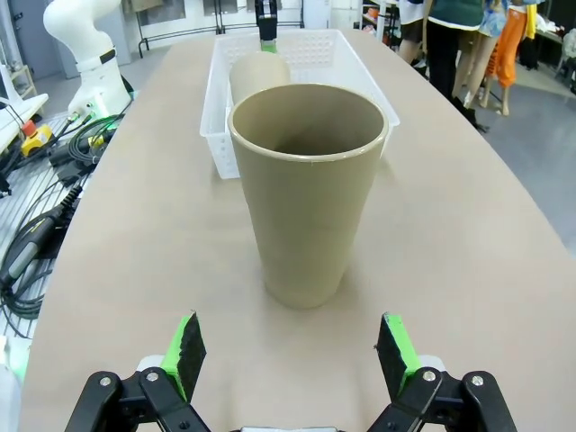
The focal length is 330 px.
More than 20 cm between the camera and the spot at column 194, row 116? Yes
Is the spot at column 355, row 337 or the spot at column 52, row 51 the nearer one? The spot at column 355, row 337
Say whether the spot at column 62, row 169 is located less than 30 cm from the camera that shot this. No
In this picture, how far from the camera is the spot at column 287, row 275, in cm? Around 22.7 cm
Quick one: how much further out is the spot at column 218, row 31 than the spot at column 566, row 147, in cm? Around 129.9 cm
